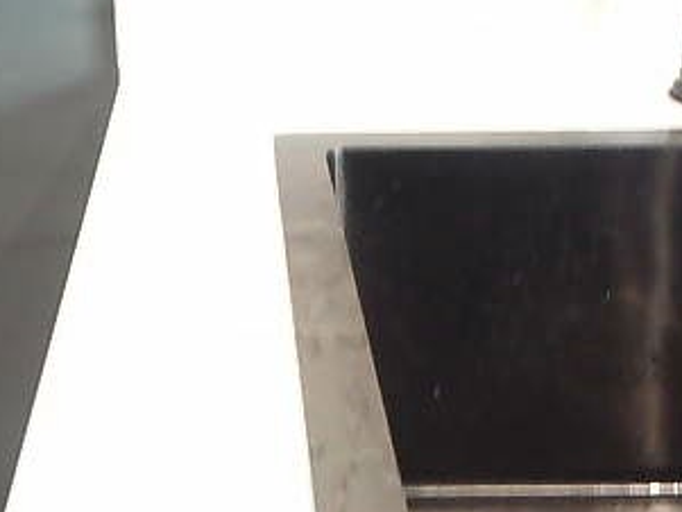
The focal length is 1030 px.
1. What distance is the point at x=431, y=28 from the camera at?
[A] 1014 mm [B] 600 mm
[B]
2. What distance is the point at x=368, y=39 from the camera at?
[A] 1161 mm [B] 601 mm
[B]
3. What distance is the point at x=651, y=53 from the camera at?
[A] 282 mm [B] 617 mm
[B]
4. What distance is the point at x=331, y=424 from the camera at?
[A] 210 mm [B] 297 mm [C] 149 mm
[B]
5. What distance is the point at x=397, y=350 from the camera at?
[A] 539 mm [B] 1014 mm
[A]
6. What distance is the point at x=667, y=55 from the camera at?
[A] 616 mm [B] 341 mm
[A]
